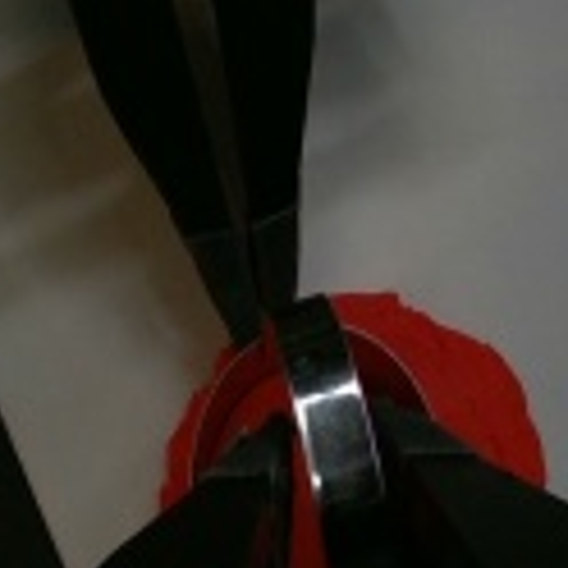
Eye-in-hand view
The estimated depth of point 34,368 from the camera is 7.7 inches.
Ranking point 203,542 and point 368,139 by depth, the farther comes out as point 368,139.
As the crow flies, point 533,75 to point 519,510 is 5.9 inches.
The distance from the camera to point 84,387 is 7.7 inches.
